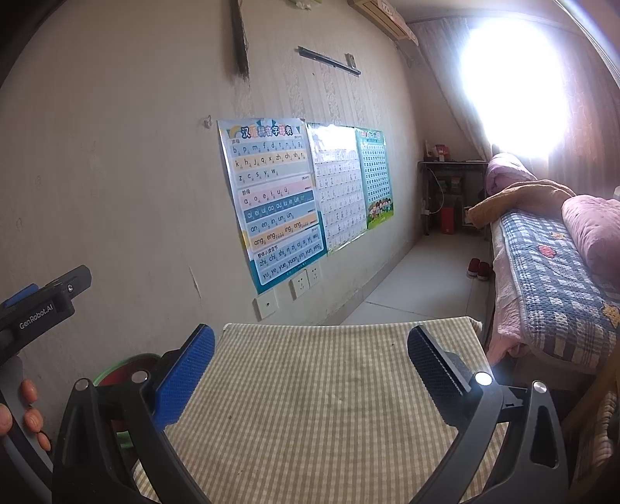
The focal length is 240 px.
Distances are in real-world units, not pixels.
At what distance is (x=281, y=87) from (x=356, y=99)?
0.591m

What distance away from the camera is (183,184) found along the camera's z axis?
0.556m

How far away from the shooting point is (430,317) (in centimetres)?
110.3

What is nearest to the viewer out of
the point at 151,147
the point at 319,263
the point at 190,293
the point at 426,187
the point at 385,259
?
the point at 151,147

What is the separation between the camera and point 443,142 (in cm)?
201.7

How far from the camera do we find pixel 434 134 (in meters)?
2.040

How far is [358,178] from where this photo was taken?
119.2cm

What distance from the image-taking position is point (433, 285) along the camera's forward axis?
4.483 feet

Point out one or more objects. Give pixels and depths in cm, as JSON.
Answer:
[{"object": "checked tabletop", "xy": [310, 395], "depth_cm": 33.7}]

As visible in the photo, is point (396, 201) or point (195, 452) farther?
point (396, 201)

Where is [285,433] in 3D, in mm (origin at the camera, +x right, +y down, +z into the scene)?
(-36, 244, 275)

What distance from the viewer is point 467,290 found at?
1.214m

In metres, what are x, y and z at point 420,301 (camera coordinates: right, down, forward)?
(0.625, 0.227, 1.249)

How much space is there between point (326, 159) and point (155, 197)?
726 mm

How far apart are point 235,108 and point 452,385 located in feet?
2.700

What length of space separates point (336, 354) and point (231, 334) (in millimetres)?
253

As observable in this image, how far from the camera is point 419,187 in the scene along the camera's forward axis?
2.018m

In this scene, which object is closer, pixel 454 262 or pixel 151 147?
pixel 151 147
